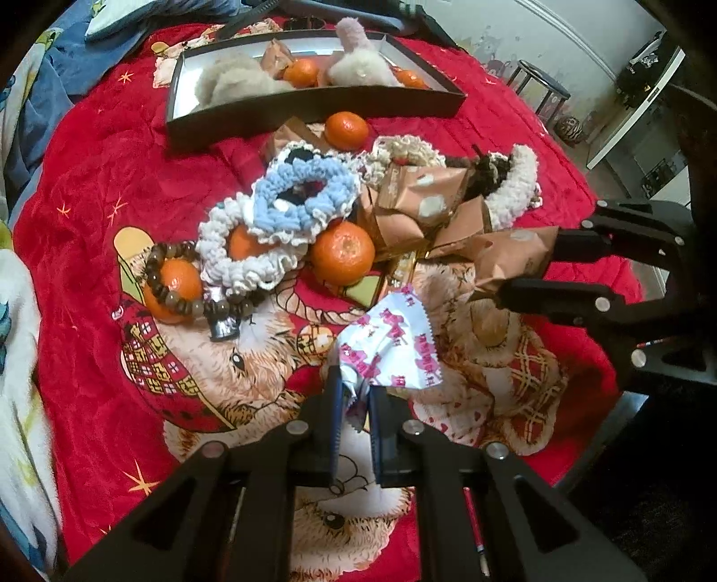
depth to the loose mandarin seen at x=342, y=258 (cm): 14.9
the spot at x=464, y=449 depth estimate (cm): 6.9
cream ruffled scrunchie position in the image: x=242, y=263
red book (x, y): not visible
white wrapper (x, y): x=390, y=344
